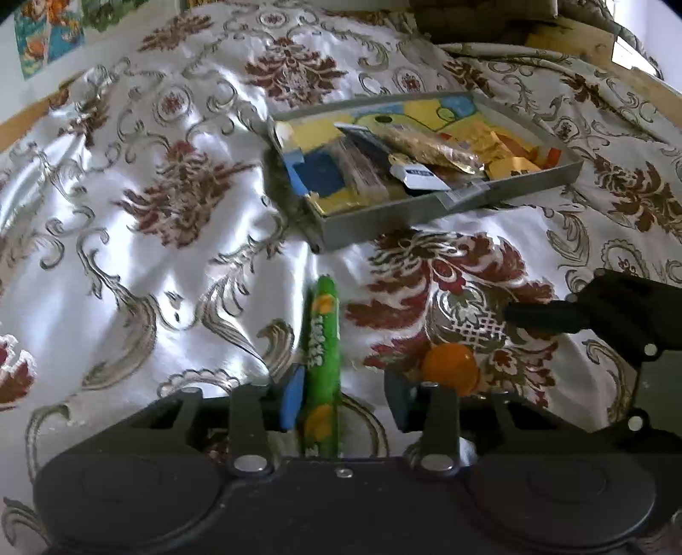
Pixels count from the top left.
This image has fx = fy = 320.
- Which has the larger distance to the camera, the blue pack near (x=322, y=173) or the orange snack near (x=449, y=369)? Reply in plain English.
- The blue pack.
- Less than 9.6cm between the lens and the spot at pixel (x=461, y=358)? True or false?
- False.
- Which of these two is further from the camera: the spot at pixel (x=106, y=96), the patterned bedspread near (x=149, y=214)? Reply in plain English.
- The spot at pixel (x=106, y=96) is the farther one.
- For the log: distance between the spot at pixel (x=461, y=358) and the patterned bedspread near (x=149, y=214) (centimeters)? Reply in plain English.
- approx 30.5cm
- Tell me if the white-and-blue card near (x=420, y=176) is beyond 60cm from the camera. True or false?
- False.
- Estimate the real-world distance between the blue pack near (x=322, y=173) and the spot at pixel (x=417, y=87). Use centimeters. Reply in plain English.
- Just about 32.4cm.
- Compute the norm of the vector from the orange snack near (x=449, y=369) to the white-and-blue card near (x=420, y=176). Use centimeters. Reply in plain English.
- Best guess: 15.9cm.
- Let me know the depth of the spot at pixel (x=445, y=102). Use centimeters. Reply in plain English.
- Close to 43.7cm.
